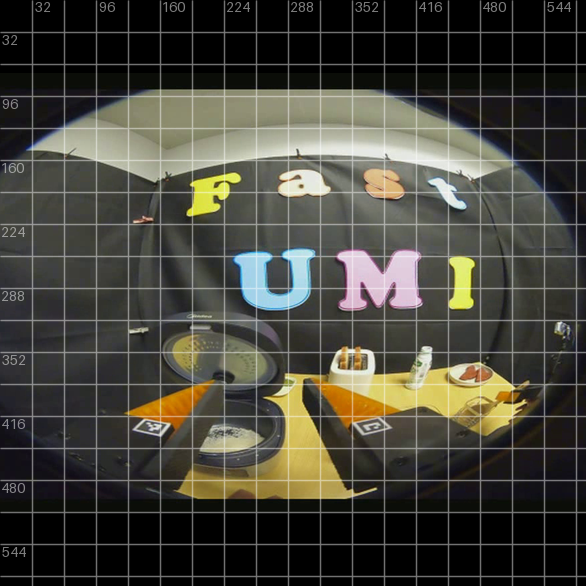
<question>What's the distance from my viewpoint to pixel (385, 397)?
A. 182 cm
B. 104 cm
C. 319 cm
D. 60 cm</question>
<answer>D. 60 cm</answer>
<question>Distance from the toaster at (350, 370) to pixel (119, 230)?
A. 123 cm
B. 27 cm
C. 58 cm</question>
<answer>A. 123 cm</answer>
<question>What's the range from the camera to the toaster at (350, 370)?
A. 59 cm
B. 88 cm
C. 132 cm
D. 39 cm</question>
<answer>A. 59 cm</answer>
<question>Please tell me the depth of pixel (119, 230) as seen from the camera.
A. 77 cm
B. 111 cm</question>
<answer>A. 77 cm</answer>
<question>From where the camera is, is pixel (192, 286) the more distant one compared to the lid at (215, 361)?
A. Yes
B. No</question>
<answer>A. Yes</answer>
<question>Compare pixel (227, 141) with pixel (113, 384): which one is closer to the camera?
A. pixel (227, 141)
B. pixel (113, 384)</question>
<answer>B. pixel (113, 384)</answer>
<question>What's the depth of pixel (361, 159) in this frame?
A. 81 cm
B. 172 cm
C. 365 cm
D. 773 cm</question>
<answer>A. 81 cm</answer>
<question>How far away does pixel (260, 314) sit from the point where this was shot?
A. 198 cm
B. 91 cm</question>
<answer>B. 91 cm</answer>
